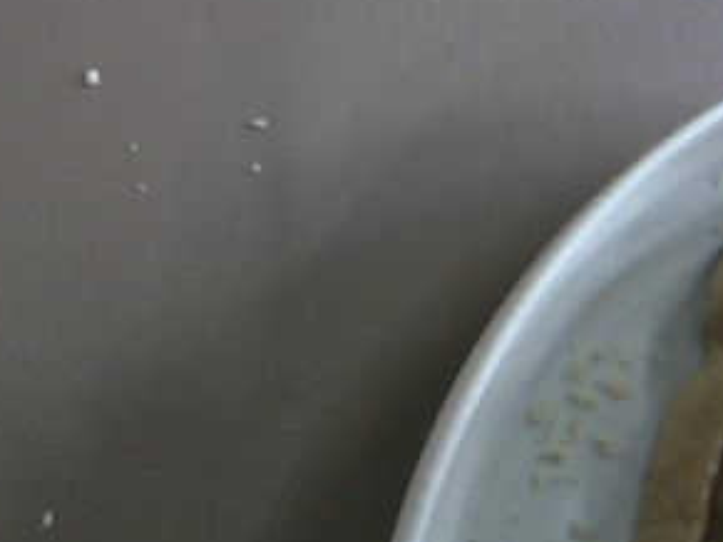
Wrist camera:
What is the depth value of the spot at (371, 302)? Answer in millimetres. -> roughly 174mm
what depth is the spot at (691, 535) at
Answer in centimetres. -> roughly 16.7cm
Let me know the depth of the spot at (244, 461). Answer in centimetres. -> roughly 16.9cm
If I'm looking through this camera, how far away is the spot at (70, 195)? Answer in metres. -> roughly 0.161m
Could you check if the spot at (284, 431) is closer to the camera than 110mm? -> no
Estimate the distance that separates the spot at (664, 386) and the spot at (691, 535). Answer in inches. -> roughly 0.9in
